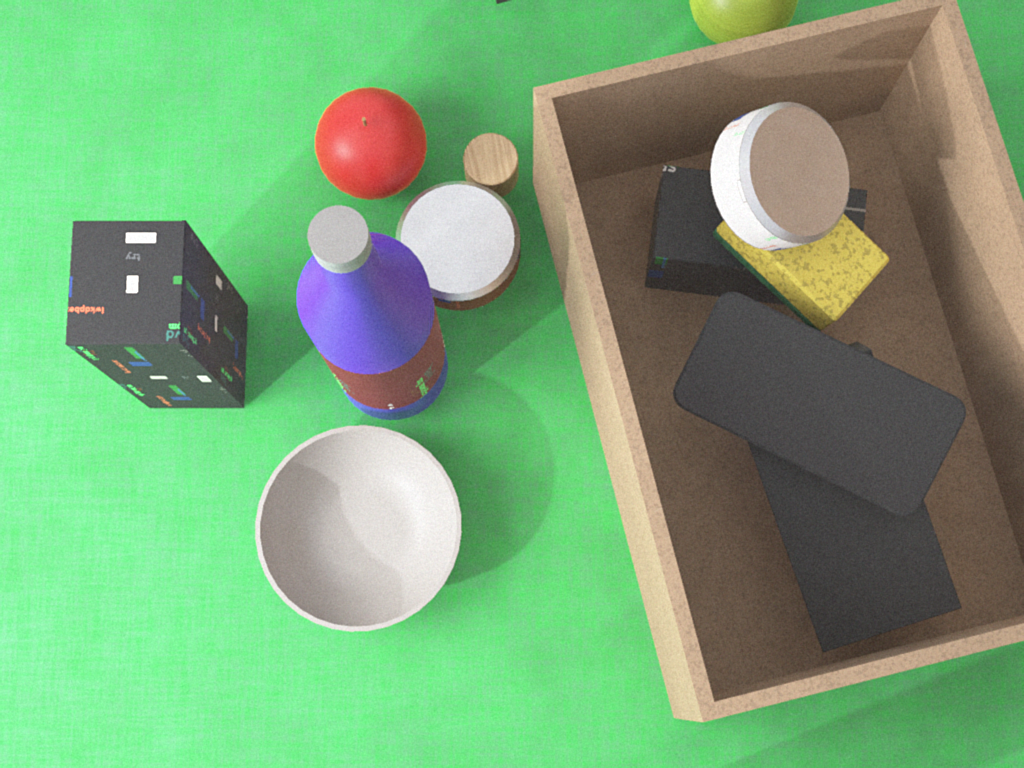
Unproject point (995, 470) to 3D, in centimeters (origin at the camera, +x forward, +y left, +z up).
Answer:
(100.9, -32.5, -5.8)

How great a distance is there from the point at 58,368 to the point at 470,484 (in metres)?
0.297

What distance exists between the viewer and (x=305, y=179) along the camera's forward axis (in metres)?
1.065

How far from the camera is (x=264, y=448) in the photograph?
3.365 ft

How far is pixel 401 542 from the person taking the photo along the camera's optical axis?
39.66 inches

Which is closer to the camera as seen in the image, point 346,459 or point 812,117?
point 812,117

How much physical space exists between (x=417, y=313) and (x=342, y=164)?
0.203 m

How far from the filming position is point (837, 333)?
1.034 metres

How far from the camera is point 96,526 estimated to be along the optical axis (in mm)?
1016

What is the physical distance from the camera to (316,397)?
3.387 ft

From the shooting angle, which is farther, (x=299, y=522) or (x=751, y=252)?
(x=299, y=522)

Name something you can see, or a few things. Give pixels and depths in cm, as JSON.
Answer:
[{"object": "box", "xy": [156, 314], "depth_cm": 84.6}, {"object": "can", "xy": [780, 176], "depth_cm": 88.0}]

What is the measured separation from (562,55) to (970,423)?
38.5 centimetres

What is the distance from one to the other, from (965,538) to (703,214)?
28.0 centimetres

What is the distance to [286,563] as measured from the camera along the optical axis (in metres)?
0.991

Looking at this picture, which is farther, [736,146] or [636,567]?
[636,567]

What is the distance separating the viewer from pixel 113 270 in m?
0.852

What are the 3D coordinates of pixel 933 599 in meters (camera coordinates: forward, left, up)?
(0.910, -0.255, -0.131)
